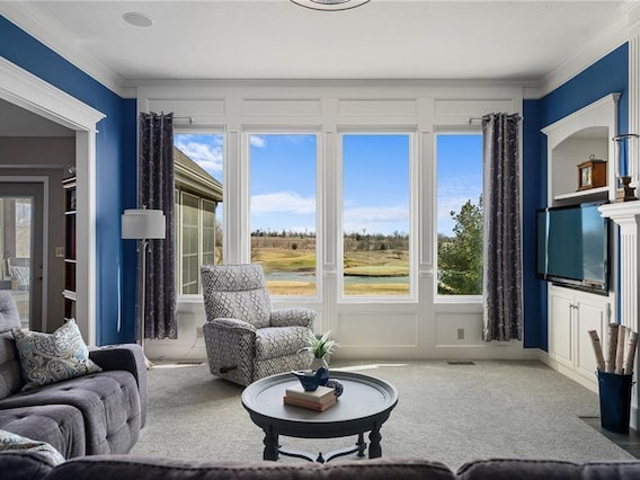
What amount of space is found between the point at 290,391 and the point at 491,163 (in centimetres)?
350

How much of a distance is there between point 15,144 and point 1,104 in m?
0.68

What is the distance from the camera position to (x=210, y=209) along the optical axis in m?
5.20

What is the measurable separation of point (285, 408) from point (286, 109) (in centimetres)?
349

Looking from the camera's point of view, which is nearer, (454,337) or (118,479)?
(118,479)

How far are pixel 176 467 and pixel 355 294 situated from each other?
14.1 ft

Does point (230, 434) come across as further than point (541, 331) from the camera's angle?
No

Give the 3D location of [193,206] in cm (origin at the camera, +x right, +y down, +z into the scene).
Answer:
(-144, -38, 523)

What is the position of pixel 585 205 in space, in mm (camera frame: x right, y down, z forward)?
(2281, -295, 3865)

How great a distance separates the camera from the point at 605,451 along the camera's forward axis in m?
2.73

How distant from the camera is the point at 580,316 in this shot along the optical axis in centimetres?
407

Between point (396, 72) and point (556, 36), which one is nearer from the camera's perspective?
point (556, 36)

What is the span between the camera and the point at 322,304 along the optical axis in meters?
4.99

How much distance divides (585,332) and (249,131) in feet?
12.7

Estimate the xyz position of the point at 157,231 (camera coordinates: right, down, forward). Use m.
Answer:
(-1.59, -0.08, 4.50)

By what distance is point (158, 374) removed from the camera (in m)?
4.39

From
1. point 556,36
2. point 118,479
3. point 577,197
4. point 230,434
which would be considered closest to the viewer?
point 118,479

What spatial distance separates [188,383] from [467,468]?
144 inches

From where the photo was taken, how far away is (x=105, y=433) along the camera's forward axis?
94.7 inches

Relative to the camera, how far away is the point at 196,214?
523cm

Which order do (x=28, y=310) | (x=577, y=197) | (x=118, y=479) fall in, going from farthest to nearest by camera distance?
(x=28, y=310), (x=577, y=197), (x=118, y=479)

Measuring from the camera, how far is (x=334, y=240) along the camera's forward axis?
499 centimetres

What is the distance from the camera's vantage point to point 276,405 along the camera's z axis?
7.85 ft
